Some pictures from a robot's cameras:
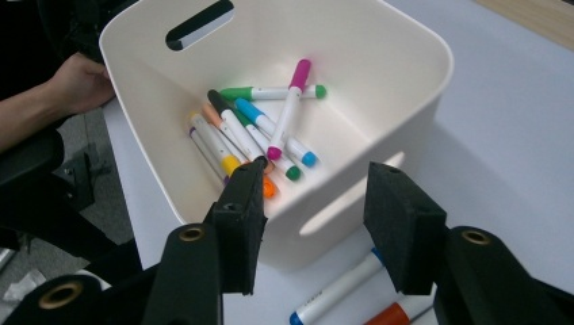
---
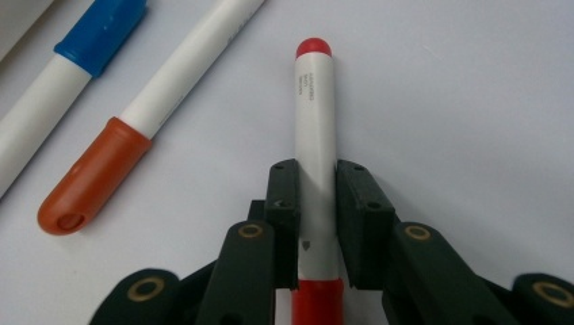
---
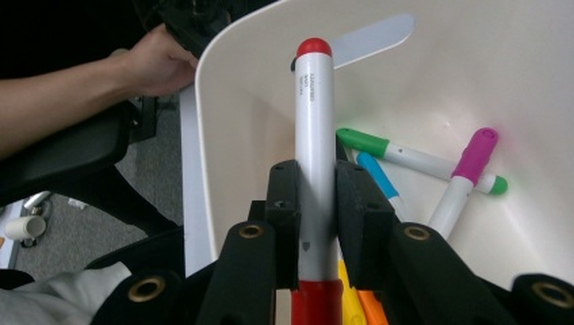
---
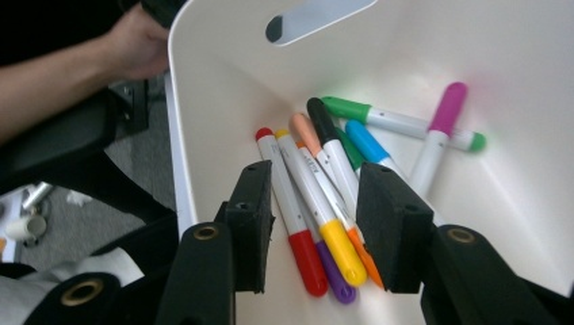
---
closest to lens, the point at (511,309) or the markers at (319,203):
The point at (511,309).
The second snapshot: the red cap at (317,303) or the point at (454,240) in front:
The red cap at (317,303).
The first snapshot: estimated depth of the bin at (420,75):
20.3 cm.
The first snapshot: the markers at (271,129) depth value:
33.1 cm.
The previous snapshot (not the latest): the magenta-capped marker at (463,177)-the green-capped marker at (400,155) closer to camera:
The magenta-capped marker.
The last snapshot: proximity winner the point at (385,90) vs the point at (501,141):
The point at (501,141).
